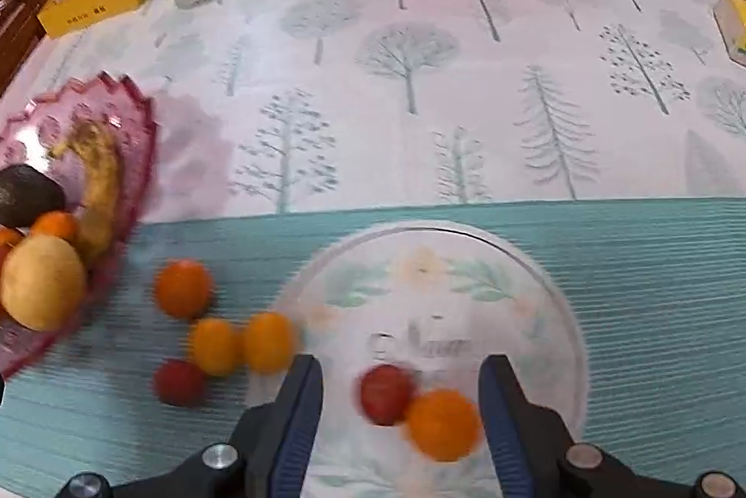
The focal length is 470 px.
Query: Does the red fruit near (387, 389) span less than 4 centimeters in width?
Result: yes
Query: vertically in the picture, does the red fruit near (387, 389) go down or up to reach the plate near (425, 296)?
Result: up
